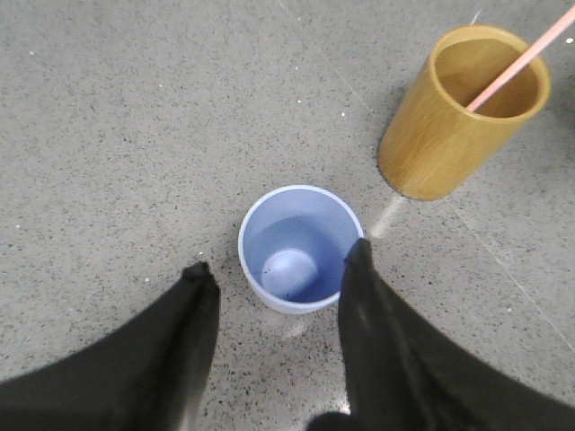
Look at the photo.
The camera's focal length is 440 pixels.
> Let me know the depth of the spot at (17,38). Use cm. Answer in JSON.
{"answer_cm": 44.1}
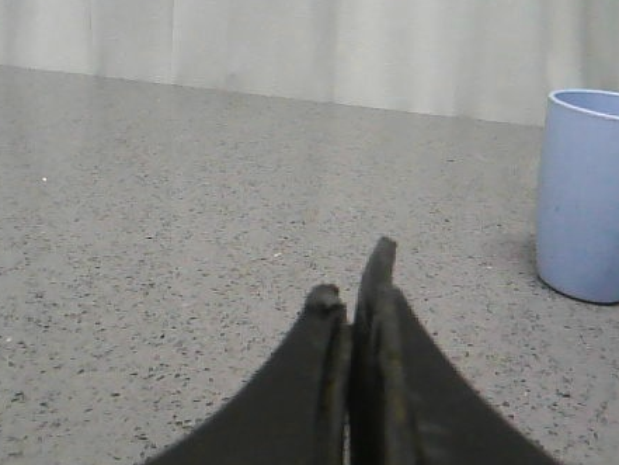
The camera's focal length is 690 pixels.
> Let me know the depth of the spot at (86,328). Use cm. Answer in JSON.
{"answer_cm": 31.6}
